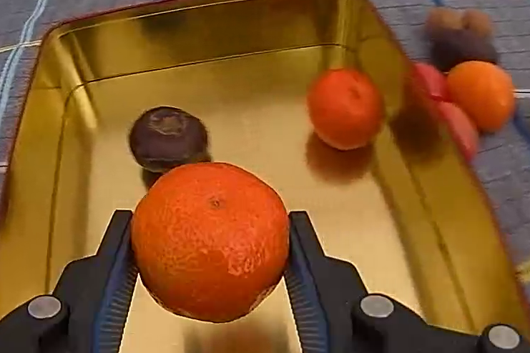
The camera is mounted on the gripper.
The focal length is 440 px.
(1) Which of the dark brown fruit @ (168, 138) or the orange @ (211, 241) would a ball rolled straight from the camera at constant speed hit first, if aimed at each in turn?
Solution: the orange
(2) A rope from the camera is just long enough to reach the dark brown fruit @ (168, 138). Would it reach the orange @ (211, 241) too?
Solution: yes
